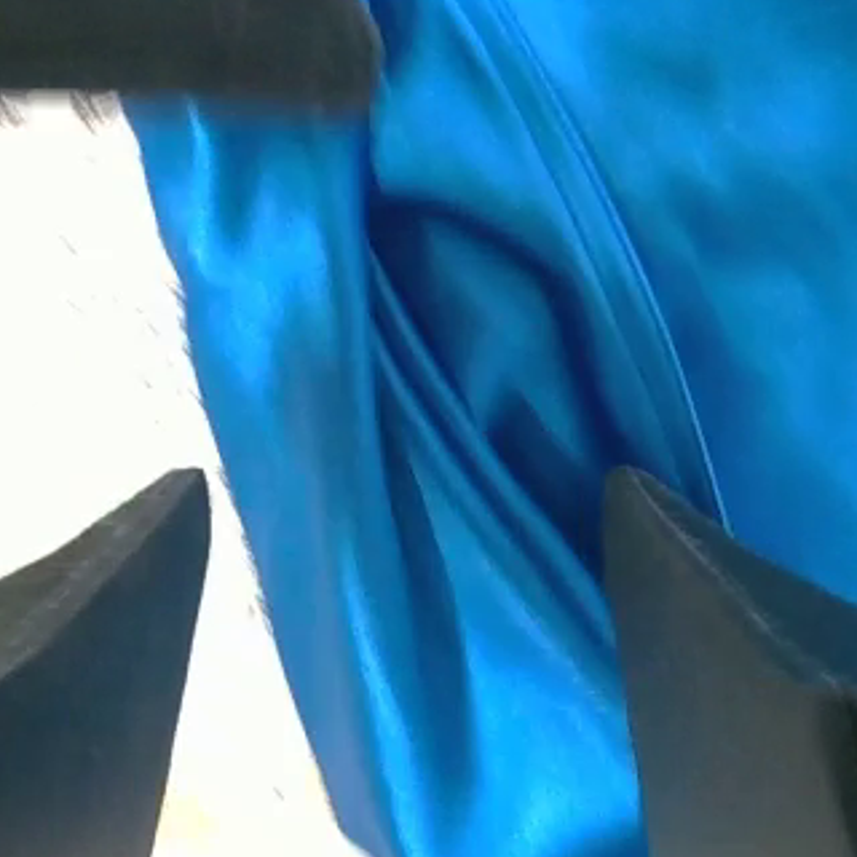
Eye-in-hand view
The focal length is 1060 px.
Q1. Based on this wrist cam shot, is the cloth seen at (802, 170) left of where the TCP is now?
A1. No

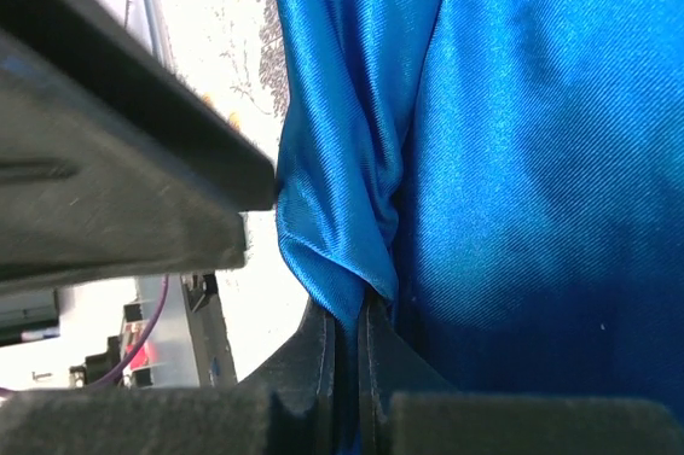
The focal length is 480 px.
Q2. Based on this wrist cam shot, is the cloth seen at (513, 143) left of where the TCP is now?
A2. No

